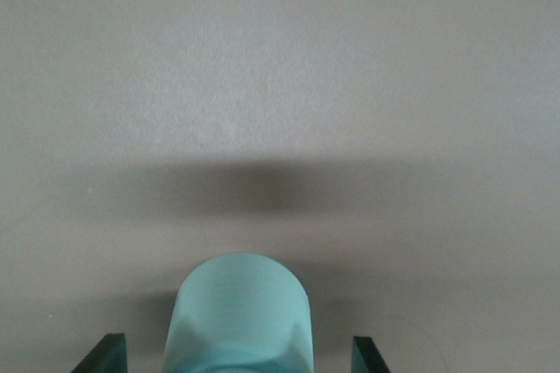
the light blue cup camera depth - 12.6 cm
